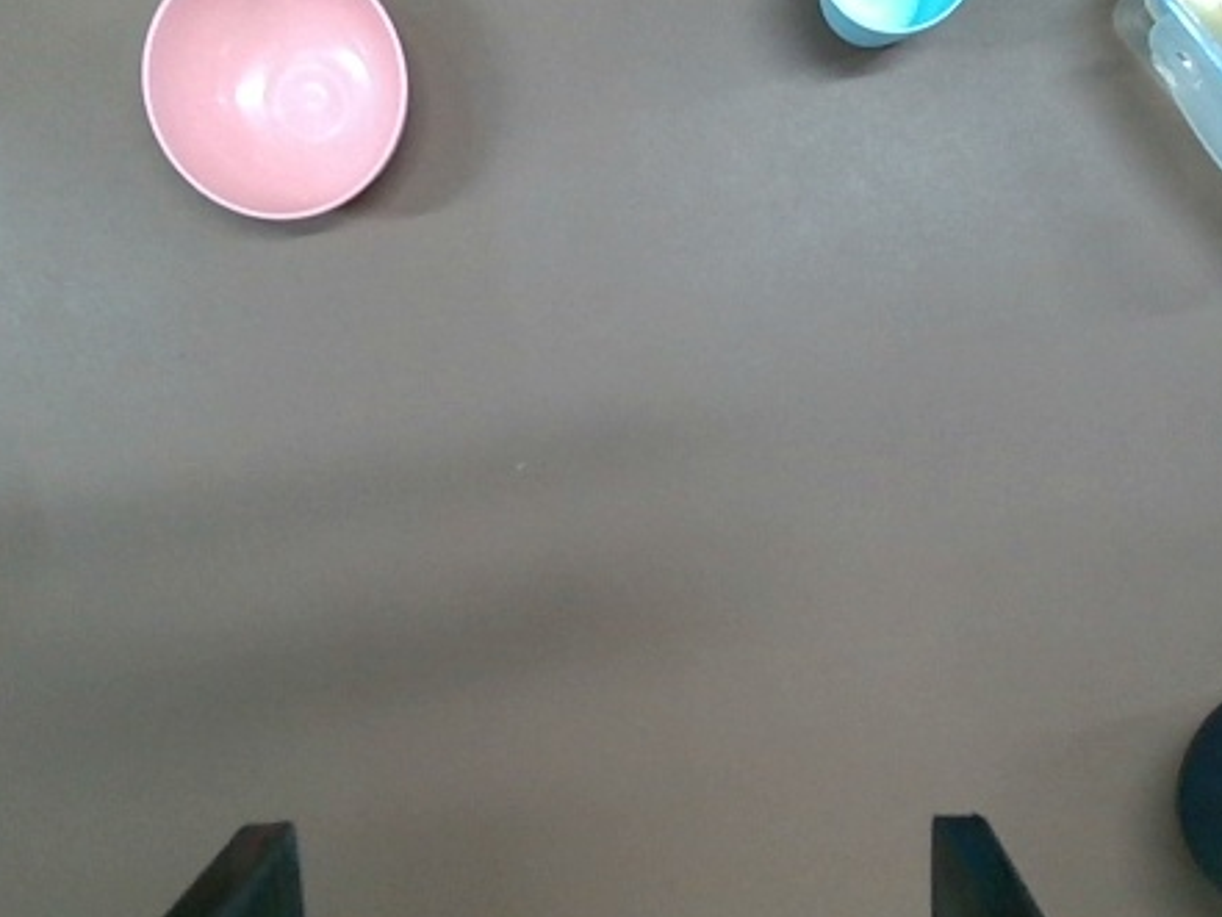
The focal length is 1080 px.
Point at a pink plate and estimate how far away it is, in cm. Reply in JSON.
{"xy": [275, 65], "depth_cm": 57.7}
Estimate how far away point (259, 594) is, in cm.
63.1
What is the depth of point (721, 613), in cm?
63.0
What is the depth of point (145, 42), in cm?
58.9
